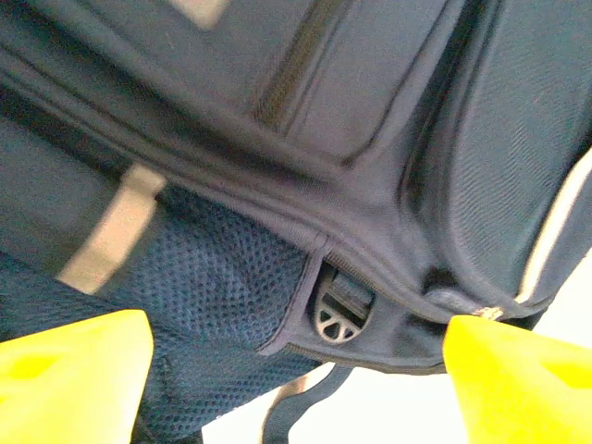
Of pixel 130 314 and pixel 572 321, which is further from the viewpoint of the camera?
pixel 572 321

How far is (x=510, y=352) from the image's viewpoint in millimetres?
70

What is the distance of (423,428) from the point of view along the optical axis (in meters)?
0.313

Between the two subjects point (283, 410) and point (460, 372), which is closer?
point (460, 372)

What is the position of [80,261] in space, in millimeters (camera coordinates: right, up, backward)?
(-61, -11, -104)

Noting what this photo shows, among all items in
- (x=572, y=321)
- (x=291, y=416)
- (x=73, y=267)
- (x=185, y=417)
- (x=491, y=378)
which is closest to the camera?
(x=491, y=378)

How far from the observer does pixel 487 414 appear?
0.075m

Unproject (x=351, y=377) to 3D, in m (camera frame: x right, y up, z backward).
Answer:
(0.040, -0.107, -0.248)

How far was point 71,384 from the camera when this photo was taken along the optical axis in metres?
0.064

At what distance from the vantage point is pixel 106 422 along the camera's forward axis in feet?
0.248

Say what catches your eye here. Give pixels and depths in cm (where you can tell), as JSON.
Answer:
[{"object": "mesh pocket", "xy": [214, 278]}, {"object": "plastic buckle", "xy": [338, 315], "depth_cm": 16.3}]

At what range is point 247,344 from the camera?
0.434 feet

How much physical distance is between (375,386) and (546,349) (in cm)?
21.5

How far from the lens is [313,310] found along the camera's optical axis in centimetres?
15.5

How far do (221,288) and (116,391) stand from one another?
0.157ft

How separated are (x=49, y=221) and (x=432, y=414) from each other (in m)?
0.339

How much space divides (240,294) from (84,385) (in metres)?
0.062

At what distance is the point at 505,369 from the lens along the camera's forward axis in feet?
0.225
